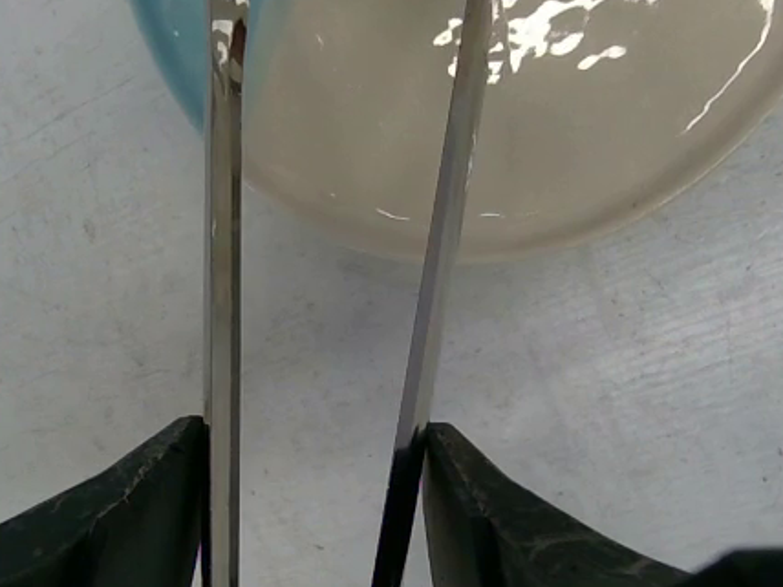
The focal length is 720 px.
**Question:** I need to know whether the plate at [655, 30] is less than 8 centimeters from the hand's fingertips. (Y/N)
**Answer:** N

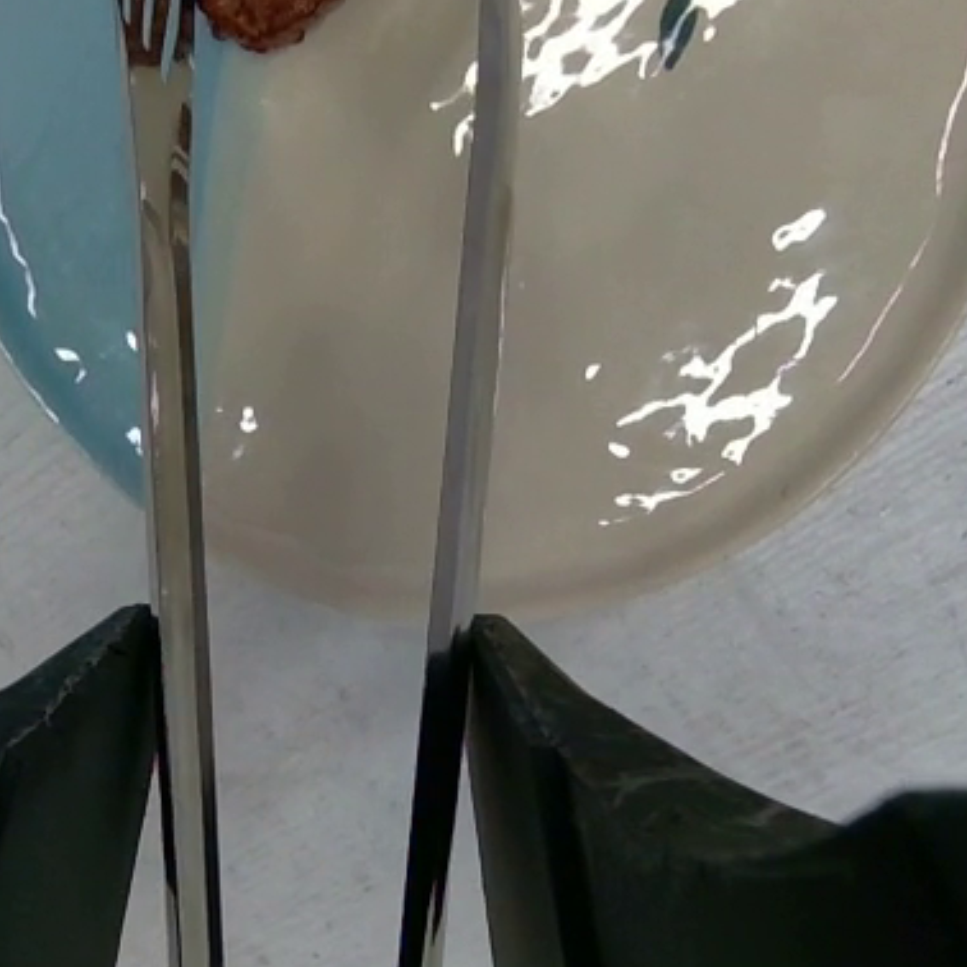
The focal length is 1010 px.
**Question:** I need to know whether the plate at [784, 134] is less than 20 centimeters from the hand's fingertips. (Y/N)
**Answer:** Y

